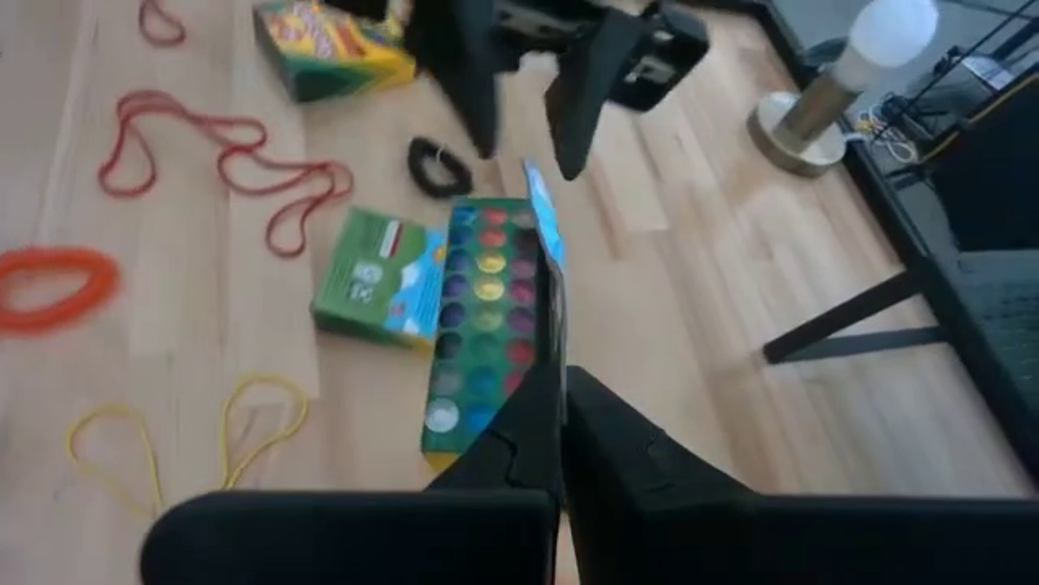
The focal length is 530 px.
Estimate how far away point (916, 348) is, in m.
0.447
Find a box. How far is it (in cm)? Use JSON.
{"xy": [377, 301], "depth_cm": 29.4}
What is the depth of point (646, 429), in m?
0.076
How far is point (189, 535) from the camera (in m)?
0.034
